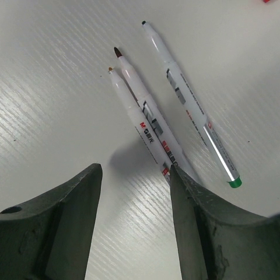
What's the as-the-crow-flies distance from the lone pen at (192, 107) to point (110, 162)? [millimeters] Roughly 68 mm.
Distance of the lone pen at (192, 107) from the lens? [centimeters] Roughly 15.0 cm.
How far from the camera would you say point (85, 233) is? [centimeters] Roughly 10.8 cm.
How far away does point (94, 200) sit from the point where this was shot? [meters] Roughly 0.128 m.
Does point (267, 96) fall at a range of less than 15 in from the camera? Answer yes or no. Yes.
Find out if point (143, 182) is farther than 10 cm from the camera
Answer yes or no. Yes.
